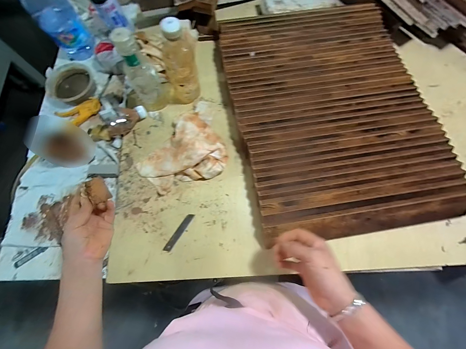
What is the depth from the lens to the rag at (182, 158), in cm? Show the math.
Opposite edges: (157, 193), (217, 134)
Real span across the view ≈ 20.0 cm
Apparent span = √((217 − 157)² + (193 − 134)²) = 84 px
Focal length ≈ 210 px
Depth = focal length × real span / apparent span = 210 × 20.0 / 84 = 50.0 cm
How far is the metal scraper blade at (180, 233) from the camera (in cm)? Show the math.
Opposite edges: (192, 214), (165, 251)
Real span across the view ≈ 10.5 cm
Apparent span = √((192 − 165)² + (251 − 214)²) = 46 px
Depth = focal length × real span / apparent span = 210 × 10.5 / 46 = 47.9 cm
